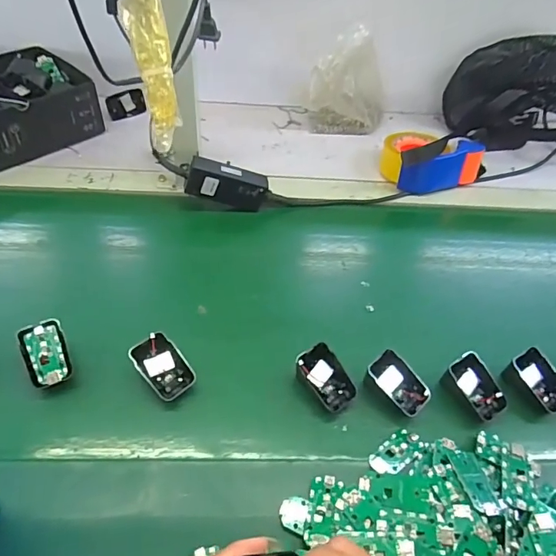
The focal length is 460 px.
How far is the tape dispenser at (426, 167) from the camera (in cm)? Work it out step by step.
Opposite edges: (379, 160), (484, 170)
Actual size ≈ 17.4 cm
Apparent size = √((484 - 379)² + (170 - 160)²) = 105 px
Distance from the camera = focal length · actual size / apparent size = 460 · 17.4 / 105 = 76.2 cm
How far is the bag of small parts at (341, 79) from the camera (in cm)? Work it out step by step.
Opposite edges: (359, 24), (359, 134)
Actual size ≈ 19.3 cm
Apparent size = 134 - 24 = 110 px
Distance from the camera = focal length · actual size / apparent size = 460 · 19.3 / 110 = 80.7 cm
